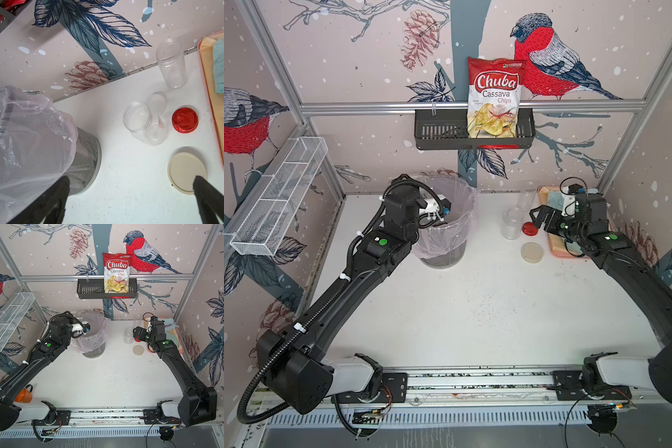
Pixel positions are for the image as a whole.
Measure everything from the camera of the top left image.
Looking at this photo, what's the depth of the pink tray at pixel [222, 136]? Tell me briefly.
About 26.7cm.
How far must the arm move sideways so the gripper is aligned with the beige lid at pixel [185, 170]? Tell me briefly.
Best guess: 12.2cm right.
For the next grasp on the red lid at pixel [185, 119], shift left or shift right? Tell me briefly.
My answer: right.
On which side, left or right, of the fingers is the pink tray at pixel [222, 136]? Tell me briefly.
Right, I think.
